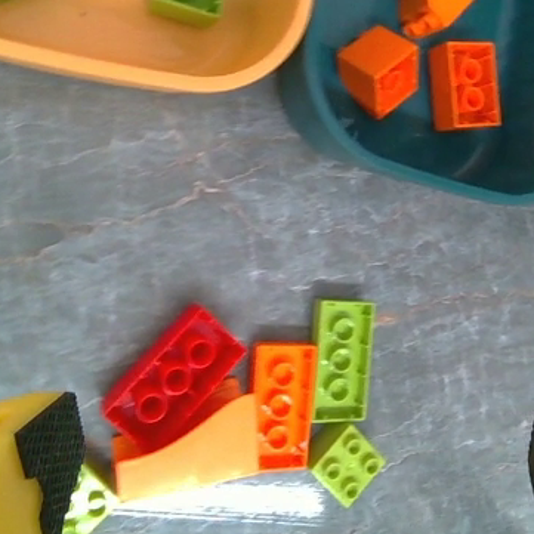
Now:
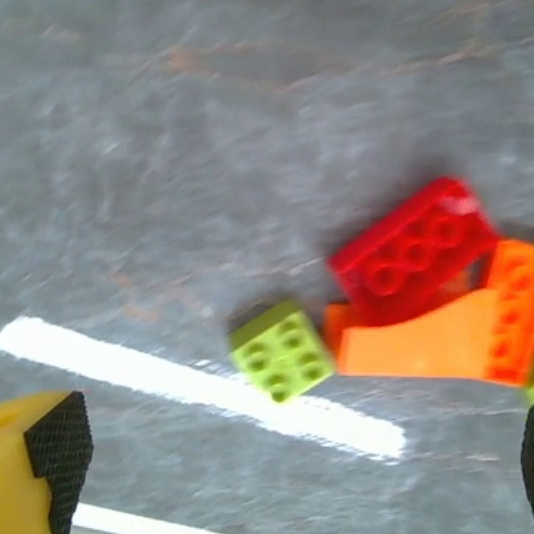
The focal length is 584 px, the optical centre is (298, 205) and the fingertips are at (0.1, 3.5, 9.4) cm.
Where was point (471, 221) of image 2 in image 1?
[221, 338]
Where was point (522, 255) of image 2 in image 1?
[280, 353]
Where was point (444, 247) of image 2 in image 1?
[200, 367]
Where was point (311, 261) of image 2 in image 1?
[88, 402]
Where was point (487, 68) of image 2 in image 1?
[220, 202]
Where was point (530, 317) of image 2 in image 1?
[300, 405]
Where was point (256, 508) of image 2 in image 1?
out of view
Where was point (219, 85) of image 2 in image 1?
out of view
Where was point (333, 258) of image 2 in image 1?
[108, 396]
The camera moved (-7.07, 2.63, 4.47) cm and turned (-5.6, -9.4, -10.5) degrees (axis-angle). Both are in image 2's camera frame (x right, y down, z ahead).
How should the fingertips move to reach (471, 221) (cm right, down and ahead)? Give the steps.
In image 1: (221, 338)
Lens distortion: small
With the camera's turn undone = (221, 338) rotated by (5.6, 9.4, 10.5) degrees = (300, 271)
Parallax in x = 300 - 471 = -171 px
Pixels from centre = 300 - 298 = 2 px
Depth = (focal length * move right - pixels from centre * move ahead) / parallax = (584 * (-7.07) - 2 * 4.47) / (-171) = (-4128.88 - 8.94) / (-171) = -4137.82 / (-171) = 24.2 cm
Right of the camera = (x - centre x) * depth / focal length = (471 - 298) * 24.2 / 584 = 7.2 cm
Down from the camera = (y - centre y) * depth / focal length = (221 - 205) * 24.2 / 584 = 0.7 cm
Offset = (right, down, depth) - fingertips = (7.2, 0.7, 24.2) - (0.1, 3.5, 9.4) = (7.1, -2.8, 14.8) cm
Between the fingers? no
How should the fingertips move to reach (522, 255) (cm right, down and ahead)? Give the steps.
In image 1: (280, 353)
Lens distortion: small
With the camera's turn undone = (280, 353) rotated by (5.6, 9.4, 10.5) degrees = (354, 297)
Parallax in x = 354 - 522 = -168 px
Pixels from centre = 354 - 298 = 56 px
Depth = (focal length * move right - pixels from centre * move ahead) / parallax = (584 * (-7.07) - 56 * 4.47) / (-168) = (-4128.88 - 250.32) / (-168) = -4379.2 / (-168) = 26.1 cm
Right of the camera = (x - centre x) * depth / focal length = (522 - 298) * 26.1 / 584 = 10.0 cm
Down from the camera = (y - centre y) * depth / focal length = (255 - 205) * 26.1 / 584 = 2.2 cm
Offset = (right, down, depth) - fingertips = (10.0, 2.2, 26.1) - (0.1, 3.5, 9.4) = (9.9, -1.3, 16.7) cm
Between the fingers? no
